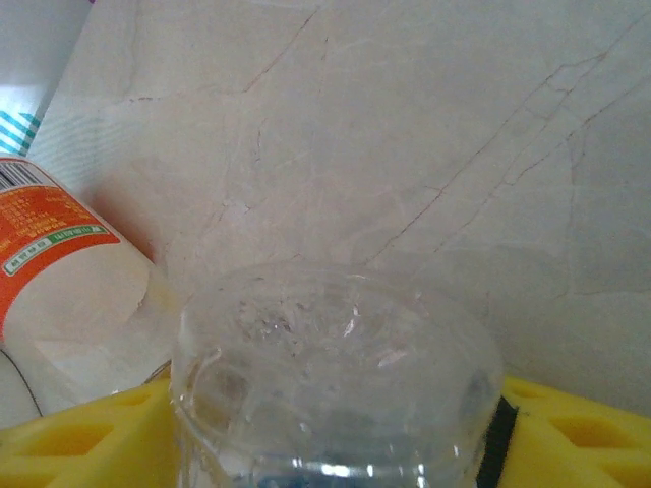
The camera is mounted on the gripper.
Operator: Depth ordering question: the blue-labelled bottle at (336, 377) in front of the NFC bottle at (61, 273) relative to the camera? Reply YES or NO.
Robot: YES
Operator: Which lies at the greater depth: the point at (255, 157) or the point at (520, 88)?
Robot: The point at (255, 157)
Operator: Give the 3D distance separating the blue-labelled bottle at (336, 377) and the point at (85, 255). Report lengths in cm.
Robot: 12.0 centimetres
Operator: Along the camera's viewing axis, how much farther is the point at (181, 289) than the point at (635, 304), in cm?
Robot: 9.2 centimetres
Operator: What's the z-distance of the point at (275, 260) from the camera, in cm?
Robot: 13.5 centimetres
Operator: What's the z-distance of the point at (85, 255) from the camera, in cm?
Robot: 15.1 centimetres
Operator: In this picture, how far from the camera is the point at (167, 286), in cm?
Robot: 17.6 centimetres
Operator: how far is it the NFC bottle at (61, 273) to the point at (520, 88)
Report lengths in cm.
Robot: 15.4 centimetres
